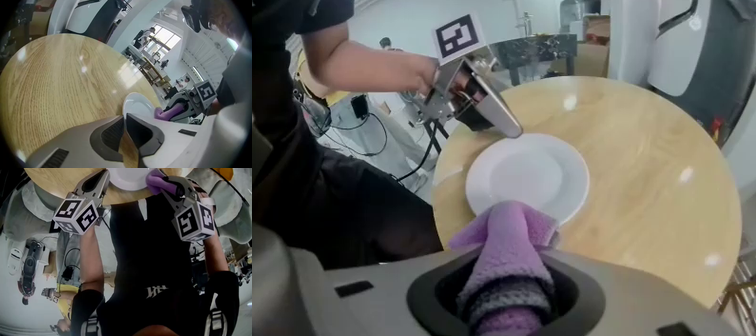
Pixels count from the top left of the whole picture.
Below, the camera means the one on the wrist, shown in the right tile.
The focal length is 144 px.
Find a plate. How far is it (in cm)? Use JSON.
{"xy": [526, 174], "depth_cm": 18.7}
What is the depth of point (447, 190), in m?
0.203
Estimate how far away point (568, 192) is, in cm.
15.5
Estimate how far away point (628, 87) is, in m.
0.300
